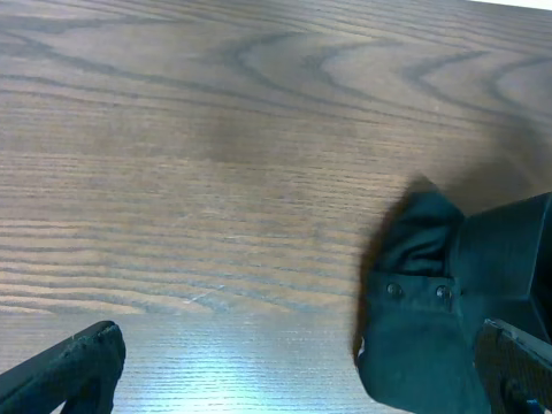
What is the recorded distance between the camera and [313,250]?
1.188 feet

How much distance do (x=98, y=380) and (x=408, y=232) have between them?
289mm

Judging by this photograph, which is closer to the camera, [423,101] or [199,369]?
[199,369]

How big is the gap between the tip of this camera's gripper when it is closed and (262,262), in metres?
0.26

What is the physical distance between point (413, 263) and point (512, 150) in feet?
0.67

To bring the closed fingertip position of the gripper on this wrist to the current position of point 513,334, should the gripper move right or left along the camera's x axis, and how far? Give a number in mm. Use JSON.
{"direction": "right", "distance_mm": 47}

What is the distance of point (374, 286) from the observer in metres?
0.32

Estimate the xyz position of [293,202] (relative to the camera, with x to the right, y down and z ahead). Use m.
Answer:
(0.018, -0.004, 0.368)

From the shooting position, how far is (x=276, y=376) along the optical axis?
0.34m

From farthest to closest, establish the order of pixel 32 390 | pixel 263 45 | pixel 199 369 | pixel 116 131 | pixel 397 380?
1. pixel 263 45
2. pixel 116 131
3. pixel 199 369
4. pixel 397 380
5. pixel 32 390

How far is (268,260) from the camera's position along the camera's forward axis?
357 mm

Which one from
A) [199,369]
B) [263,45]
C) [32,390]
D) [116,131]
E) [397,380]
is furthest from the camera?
[263,45]

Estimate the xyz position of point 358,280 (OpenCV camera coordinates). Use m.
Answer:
(0.081, 0.071, 0.361)

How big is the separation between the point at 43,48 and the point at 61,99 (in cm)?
5.5

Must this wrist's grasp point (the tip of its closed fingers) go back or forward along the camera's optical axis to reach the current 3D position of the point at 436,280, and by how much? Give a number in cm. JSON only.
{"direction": "forward", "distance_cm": 19.9}

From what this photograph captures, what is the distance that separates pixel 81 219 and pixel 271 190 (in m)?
0.18

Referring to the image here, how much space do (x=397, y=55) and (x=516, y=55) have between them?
149 millimetres

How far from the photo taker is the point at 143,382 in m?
0.33

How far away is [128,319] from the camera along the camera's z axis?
13.35 inches

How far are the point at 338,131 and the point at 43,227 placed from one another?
11.48 inches

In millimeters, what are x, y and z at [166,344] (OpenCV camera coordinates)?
(-97, 122, 338)

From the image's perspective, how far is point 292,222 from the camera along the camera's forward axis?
1.196 feet

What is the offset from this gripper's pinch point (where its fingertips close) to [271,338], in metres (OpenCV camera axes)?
(-0.009, 0.088, 0.251)

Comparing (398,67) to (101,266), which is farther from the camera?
(398,67)

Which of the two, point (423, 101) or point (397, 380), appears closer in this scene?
point (397, 380)

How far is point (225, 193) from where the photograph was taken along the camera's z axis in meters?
0.36

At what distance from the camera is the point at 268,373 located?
0.34 meters
